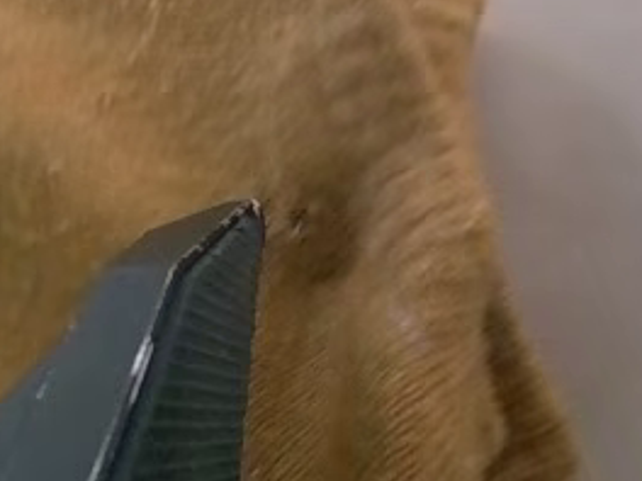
The spot at pixel (234, 445) is it farther from camera than the spot at pixel (161, 151)? (yes/no) no
Can you estimate how far the cuff located at (380, 35) is from the spot at pixel (149, 20)? approx. 3.4 centimeters
what is distance of the cuff located at (380, 35) to the camera approx. 11.1 centimeters
